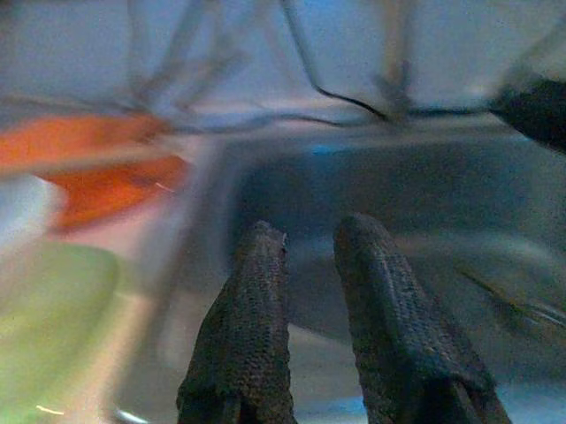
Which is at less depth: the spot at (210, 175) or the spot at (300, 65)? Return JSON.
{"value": "spot at (210, 175)"}
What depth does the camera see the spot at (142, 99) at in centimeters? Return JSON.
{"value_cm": 51.1}
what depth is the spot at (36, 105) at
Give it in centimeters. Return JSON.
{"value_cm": 50.8}
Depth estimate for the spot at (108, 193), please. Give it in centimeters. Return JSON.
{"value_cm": 33.6}
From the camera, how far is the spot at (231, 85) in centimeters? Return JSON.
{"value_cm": 51.9}
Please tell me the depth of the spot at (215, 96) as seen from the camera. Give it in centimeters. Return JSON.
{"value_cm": 52.5}
